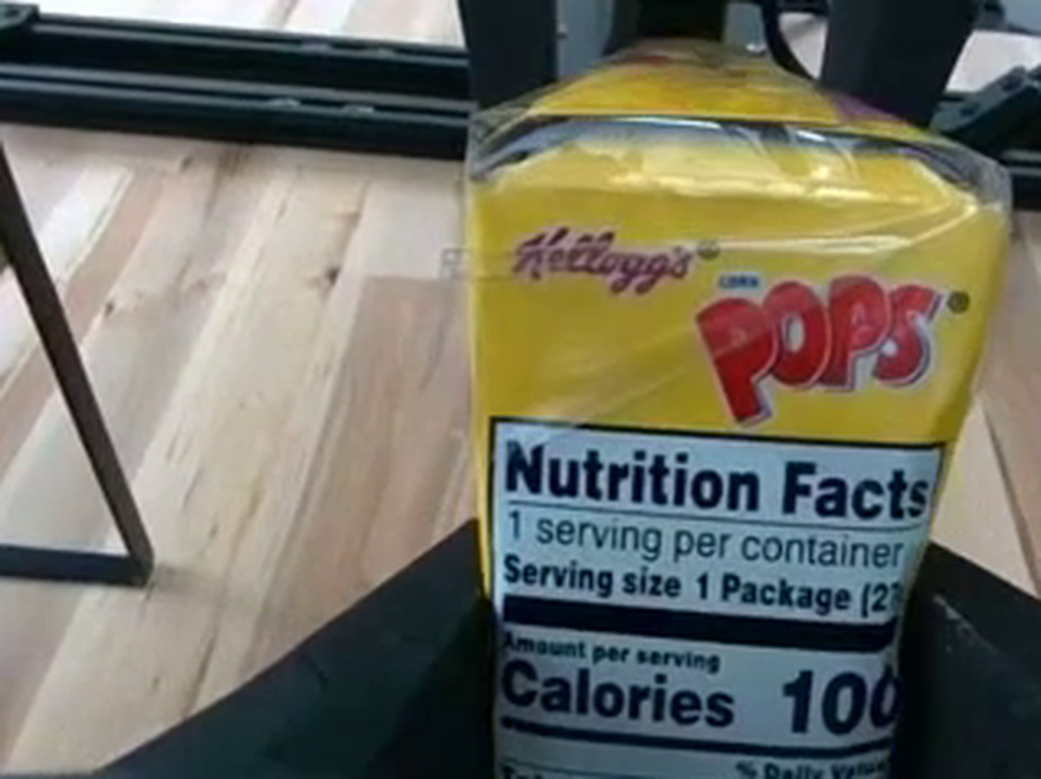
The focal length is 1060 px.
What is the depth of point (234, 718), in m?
0.065
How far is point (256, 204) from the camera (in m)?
0.481
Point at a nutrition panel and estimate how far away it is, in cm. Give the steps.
Position in the image: (522, 738)
Edge pixels: (499, 690), (898, 711)
Size in the image = sqrt((898 - 499)^2 + (711 - 690)^2) = 400 px
True size ≈ 3.3 cm
Depth = focal length * true size / size in the image = 1060 * 3.3 / 400 = 8.7 cm
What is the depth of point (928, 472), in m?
0.083
